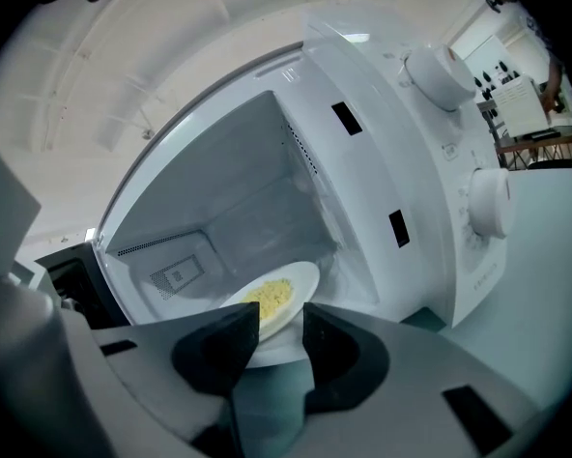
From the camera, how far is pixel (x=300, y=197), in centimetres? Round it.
around 35 centimetres

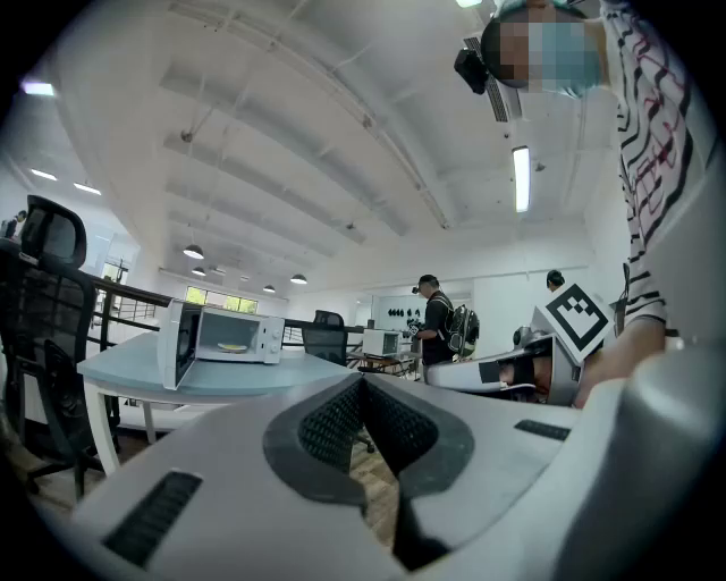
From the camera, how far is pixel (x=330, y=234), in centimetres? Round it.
around 487 centimetres

